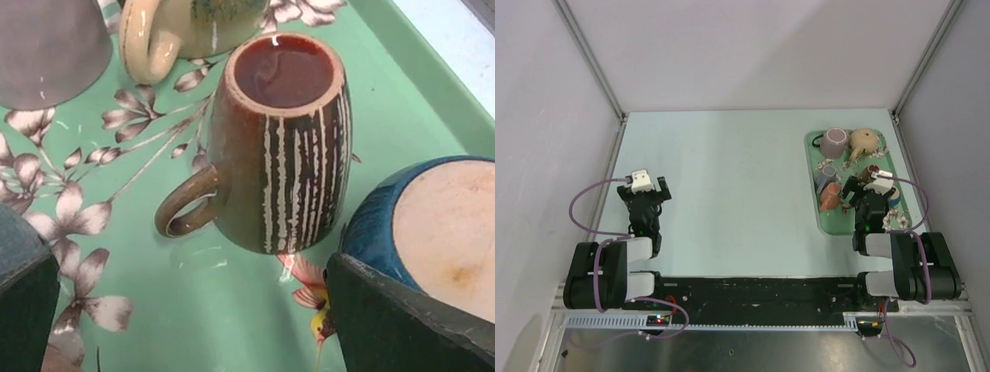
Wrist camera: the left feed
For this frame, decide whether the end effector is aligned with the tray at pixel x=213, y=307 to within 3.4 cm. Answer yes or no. No
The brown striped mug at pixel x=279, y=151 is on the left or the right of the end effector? Right
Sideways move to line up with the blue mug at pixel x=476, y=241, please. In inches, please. 3.6 in to the right
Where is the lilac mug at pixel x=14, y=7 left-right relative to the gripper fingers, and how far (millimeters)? 88 mm to the left
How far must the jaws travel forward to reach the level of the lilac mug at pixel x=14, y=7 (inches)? 5.7 in
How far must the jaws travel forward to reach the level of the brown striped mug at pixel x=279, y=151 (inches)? 1.5 in
